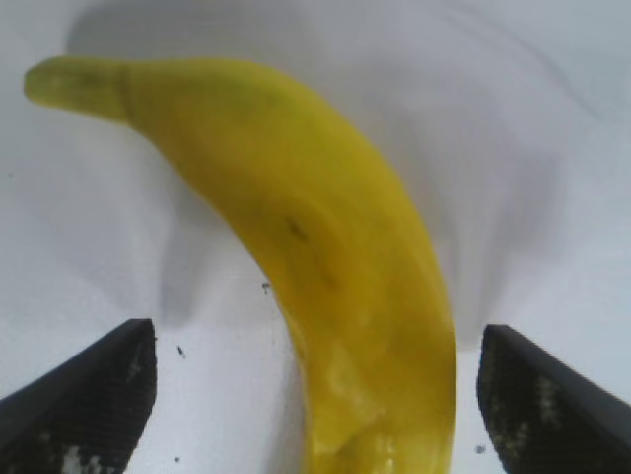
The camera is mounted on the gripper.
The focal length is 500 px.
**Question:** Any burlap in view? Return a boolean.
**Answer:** false

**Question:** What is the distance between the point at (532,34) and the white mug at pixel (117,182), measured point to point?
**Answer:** can't see any white mug

**Question:** Where in the image do you see a banana, and how far from the camera (in centimetres)?
**Answer:** (335,268), 10.0 centimetres

